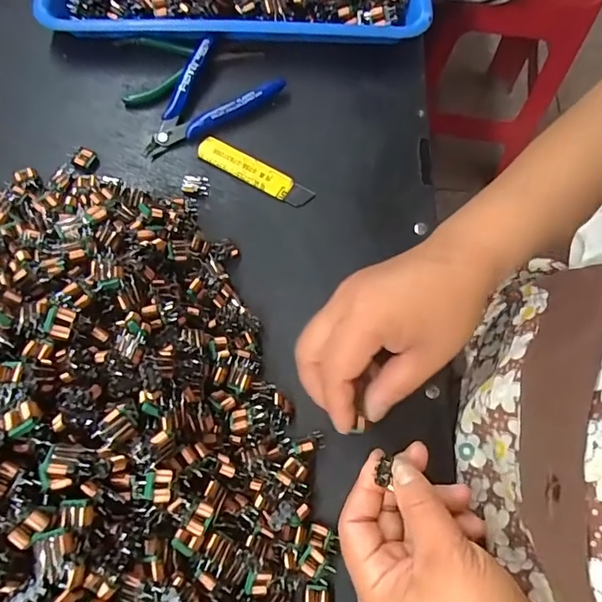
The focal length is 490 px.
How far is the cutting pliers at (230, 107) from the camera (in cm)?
39.3
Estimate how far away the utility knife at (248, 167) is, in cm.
38.0
